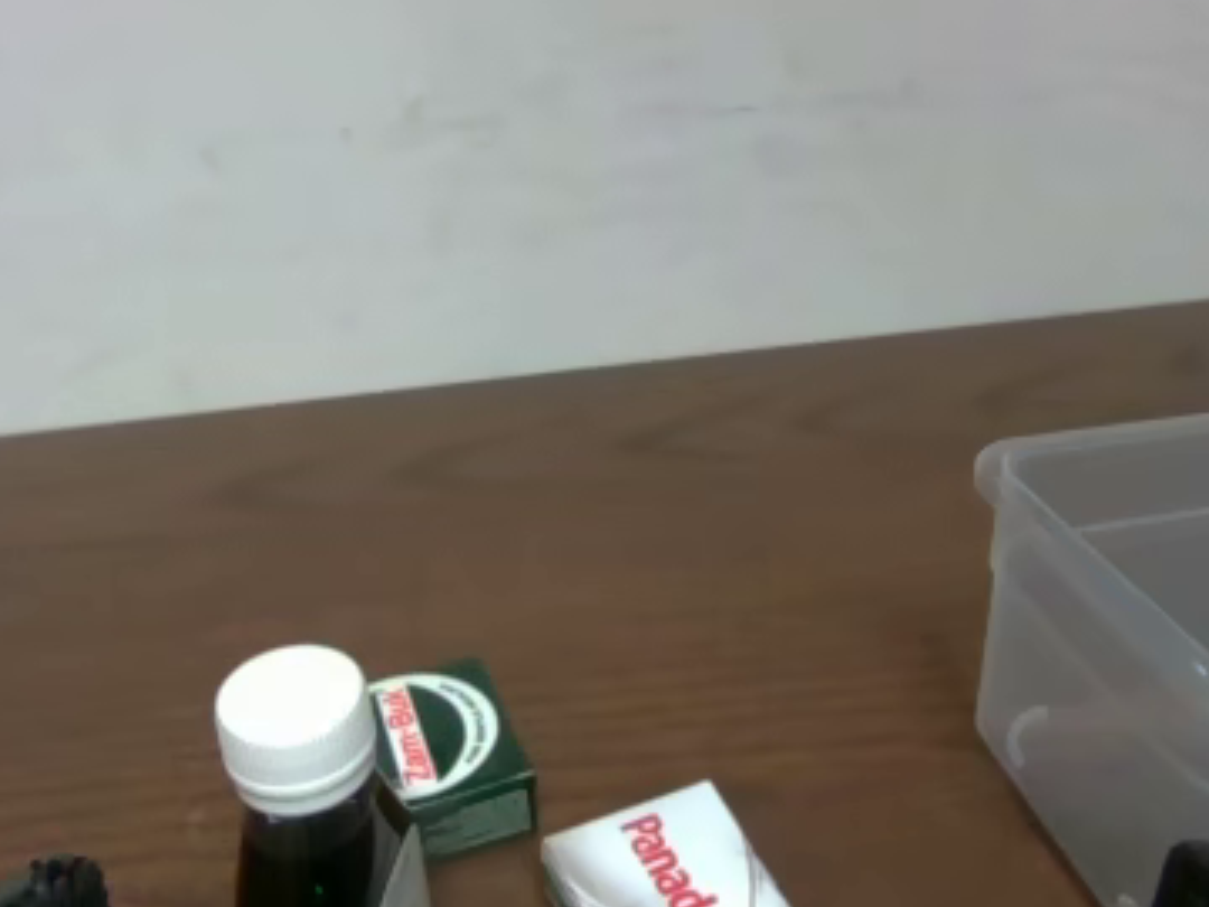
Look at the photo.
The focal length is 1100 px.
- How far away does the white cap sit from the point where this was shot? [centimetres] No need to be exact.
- That's 21 cm.
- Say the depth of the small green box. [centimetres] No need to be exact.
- Close to 31 cm.
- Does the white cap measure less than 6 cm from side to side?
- Yes.
